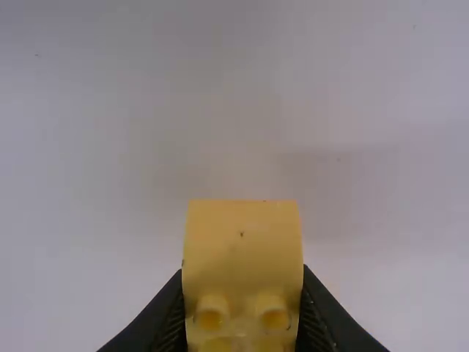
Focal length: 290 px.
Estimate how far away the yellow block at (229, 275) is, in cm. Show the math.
True span ≈ 3.3 cm
Opposite edges: (182, 275), (302, 275)
Apparent span = 302 - 182 = 120 px
Distance from the camera = focal length * true span / apparent span = 290 * 3.3 / 120 = 8.0 cm
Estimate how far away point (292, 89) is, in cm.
10.8
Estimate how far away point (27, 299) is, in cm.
13.9
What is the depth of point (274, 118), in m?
0.11
